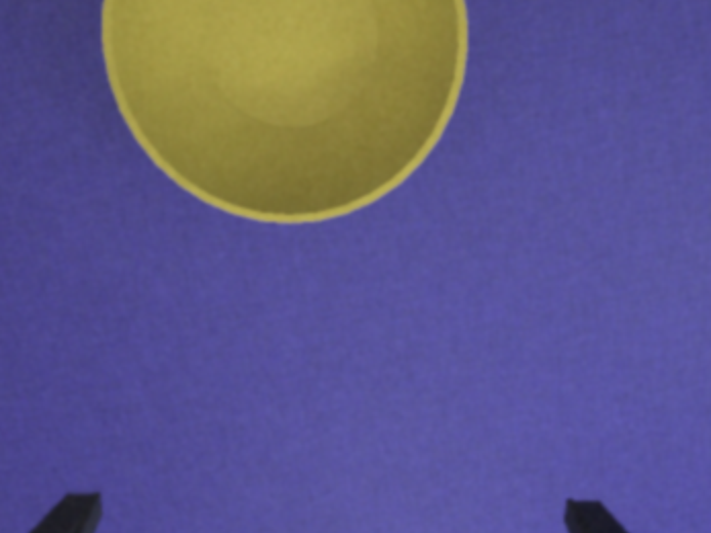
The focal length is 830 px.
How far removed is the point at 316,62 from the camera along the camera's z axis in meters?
0.324

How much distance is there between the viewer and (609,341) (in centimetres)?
37.0

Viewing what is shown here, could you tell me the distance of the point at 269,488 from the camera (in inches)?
15.46

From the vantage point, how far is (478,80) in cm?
33.2

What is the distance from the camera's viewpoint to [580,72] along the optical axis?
33.1 centimetres

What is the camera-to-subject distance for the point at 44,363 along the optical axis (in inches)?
14.50

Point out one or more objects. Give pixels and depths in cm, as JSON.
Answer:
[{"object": "bowl", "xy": [285, 31], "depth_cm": 32.0}]

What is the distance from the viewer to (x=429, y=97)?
12.07 inches

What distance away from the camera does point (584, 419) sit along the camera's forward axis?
0.383 meters
